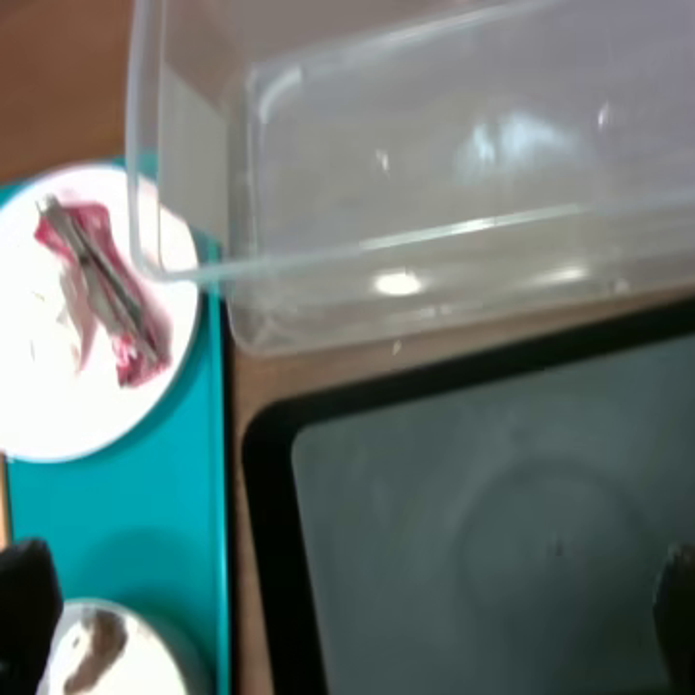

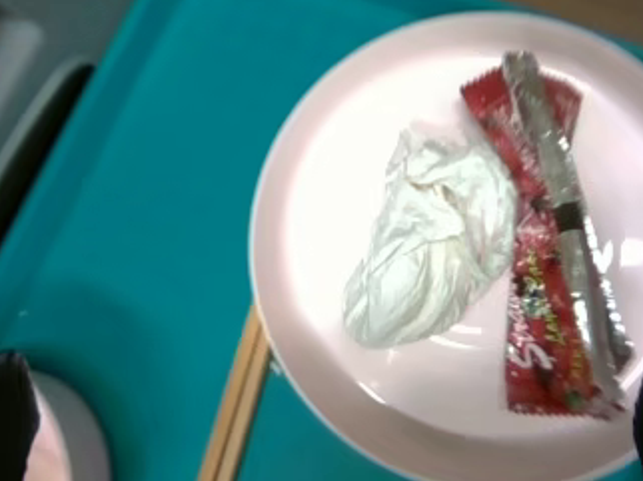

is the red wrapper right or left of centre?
right

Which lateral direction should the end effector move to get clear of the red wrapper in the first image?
right

